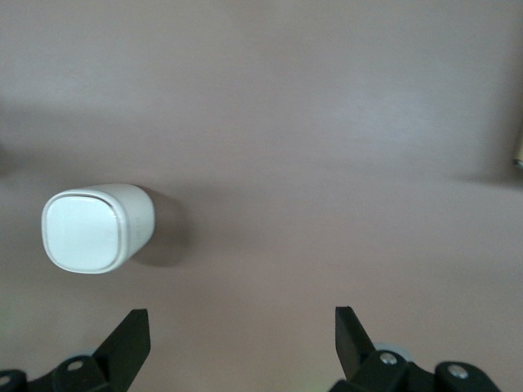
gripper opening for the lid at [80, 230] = 12.0 centimeters
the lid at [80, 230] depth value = 46.7 centimeters
